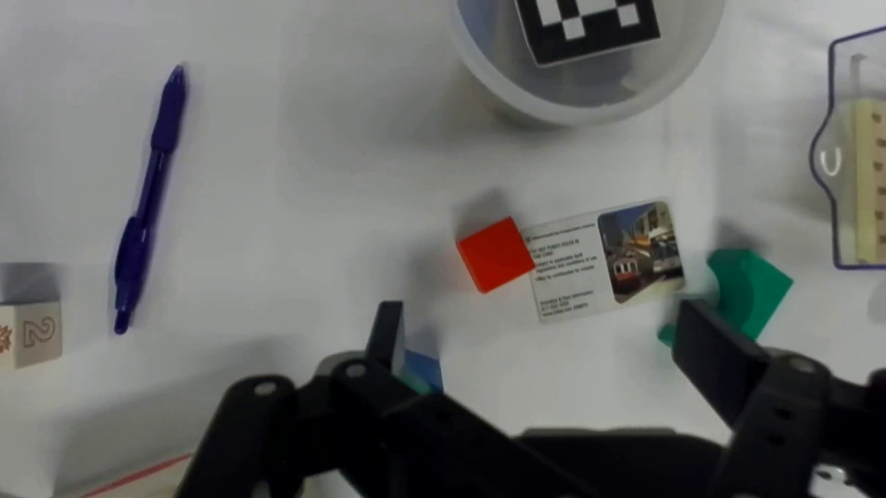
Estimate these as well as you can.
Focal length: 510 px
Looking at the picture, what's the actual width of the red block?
3.1 centimetres
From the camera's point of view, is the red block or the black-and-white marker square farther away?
The red block
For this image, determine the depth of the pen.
26.8 centimetres
